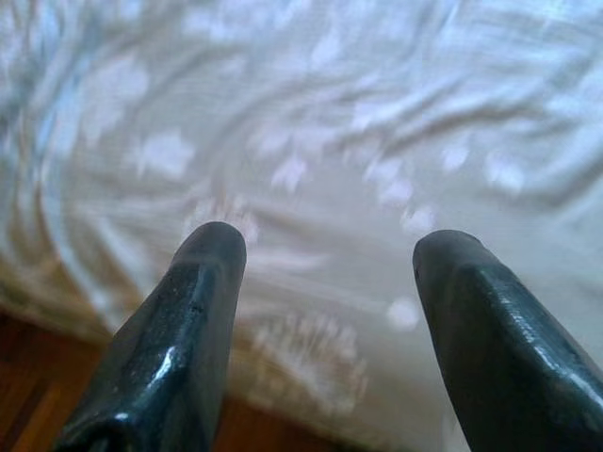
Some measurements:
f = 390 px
The spot at (37, 37) to the spot at (307, 300), how far (cm)? A rough figure will do. Just the number. -> 34
The spot at (410, 97) to the spot at (525, 85), how far (cm)? A rough figure will do. Just the number. -> 11
The spot at (511, 240) to the spot at (196, 173), how far (cm)? A rough figure will do. Just the number. -> 26
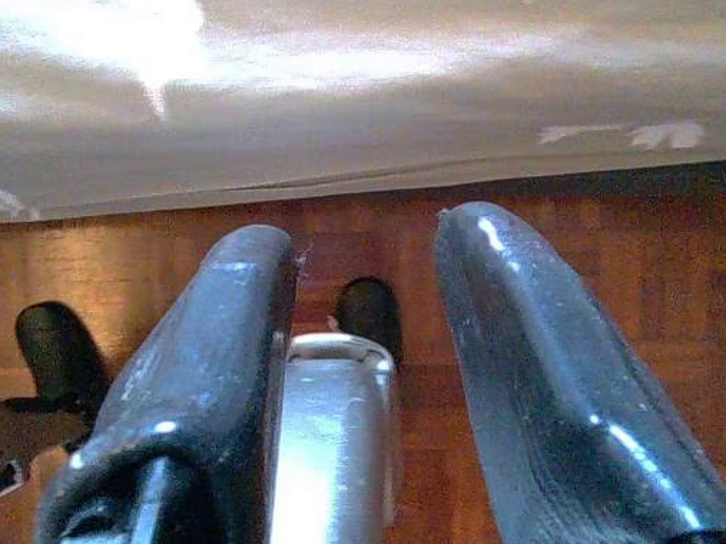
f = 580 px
The spot at (9, 115) to the spot at (524, 33), how far (cm)? A rough figure will do. Just the number. -> 24
The spot at (30, 99) to the spot at (516, 483), how far (cm)? A rough figure will do. Just the number. -> 28
The spot at (131, 37) to the spot at (420, 80), how far (cm)? A rough figure will do. Just the number. -> 13
